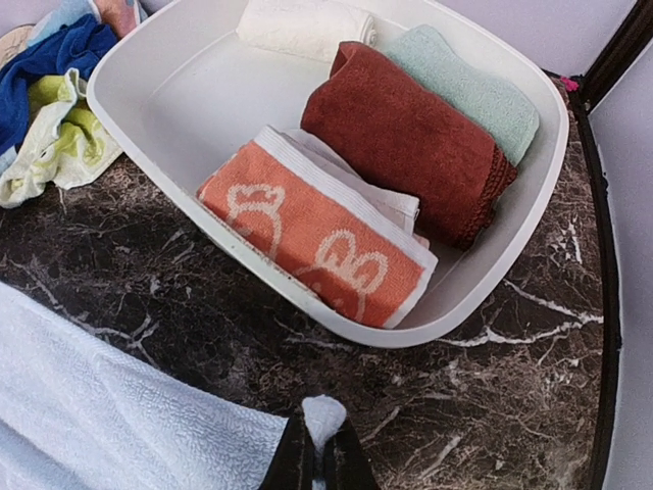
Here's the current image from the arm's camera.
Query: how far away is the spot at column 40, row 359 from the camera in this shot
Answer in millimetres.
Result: about 187 mm
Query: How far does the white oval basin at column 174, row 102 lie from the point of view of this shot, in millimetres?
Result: about 303 mm
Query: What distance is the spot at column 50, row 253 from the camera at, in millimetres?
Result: about 265 mm
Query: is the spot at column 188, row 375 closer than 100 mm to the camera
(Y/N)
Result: N
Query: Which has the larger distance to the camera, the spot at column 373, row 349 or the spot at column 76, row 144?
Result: the spot at column 76, row 144
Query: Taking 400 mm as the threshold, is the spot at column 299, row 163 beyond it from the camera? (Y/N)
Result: N
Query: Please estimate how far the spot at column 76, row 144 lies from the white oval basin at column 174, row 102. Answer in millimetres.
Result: about 112 mm
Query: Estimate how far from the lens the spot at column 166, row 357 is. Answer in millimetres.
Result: about 237 mm
